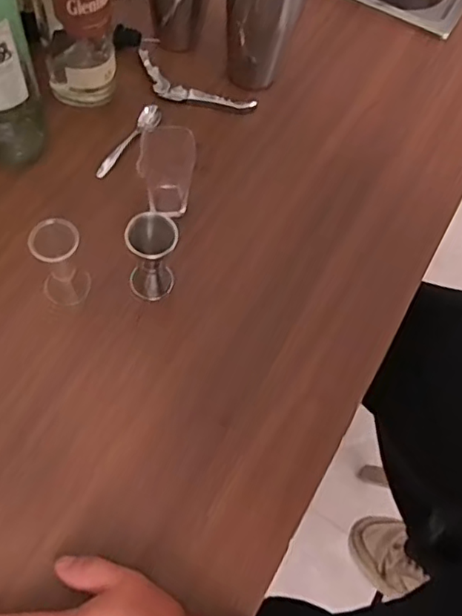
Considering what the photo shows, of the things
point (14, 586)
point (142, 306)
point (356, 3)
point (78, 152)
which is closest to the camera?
point (14, 586)

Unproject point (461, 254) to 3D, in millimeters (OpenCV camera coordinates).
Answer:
(592, -144, 1540)

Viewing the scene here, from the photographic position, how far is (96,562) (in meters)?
0.421

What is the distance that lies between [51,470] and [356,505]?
0.902 metres

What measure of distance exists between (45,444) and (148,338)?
125mm

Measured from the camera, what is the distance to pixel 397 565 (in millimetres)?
839

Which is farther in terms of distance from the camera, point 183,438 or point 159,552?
point 183,438

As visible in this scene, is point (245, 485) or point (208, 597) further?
point (245, 485)

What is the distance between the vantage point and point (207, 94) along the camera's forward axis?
630mm

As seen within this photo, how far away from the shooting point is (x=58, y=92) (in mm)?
604

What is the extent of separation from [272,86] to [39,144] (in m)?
0.276

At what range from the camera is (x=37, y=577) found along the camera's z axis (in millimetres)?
430

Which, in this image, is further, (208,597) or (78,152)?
(78,152)

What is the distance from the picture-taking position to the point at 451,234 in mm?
1558

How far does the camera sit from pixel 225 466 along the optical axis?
0.488m

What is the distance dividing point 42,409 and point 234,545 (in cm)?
19.2

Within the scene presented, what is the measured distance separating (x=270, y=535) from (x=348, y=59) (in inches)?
21.26

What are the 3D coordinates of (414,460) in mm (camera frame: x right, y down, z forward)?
(205, 169, 692)

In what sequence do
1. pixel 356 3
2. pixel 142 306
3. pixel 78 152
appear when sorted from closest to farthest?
1. pixel 142 306
2. pixel 78 152
3. pixel 356 3

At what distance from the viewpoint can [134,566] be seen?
437mm

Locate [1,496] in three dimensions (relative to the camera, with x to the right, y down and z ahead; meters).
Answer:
(-0.186, 0.150, 0.459)

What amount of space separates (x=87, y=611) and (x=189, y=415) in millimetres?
164

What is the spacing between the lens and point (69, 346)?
0.512 m
